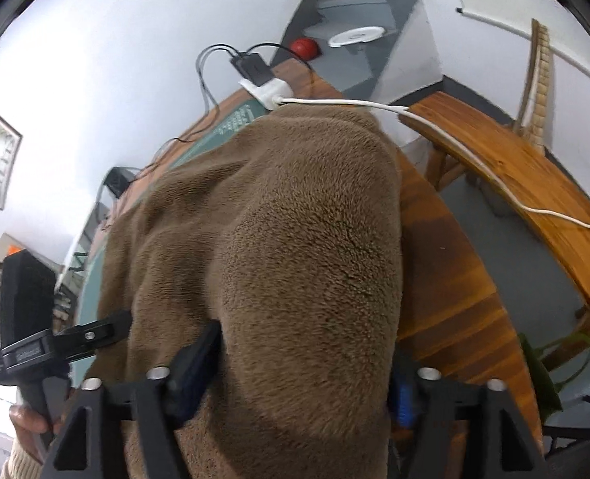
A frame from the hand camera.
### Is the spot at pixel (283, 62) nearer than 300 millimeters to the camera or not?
no

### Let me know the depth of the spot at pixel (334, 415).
around 64 millimeters

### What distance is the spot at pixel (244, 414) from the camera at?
around 73 millimeters

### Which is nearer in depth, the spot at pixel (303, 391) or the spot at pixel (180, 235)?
the spot at pixel (303, 391)

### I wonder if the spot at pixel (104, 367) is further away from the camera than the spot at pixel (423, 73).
no

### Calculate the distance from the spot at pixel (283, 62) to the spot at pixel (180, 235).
around 632 millimeters

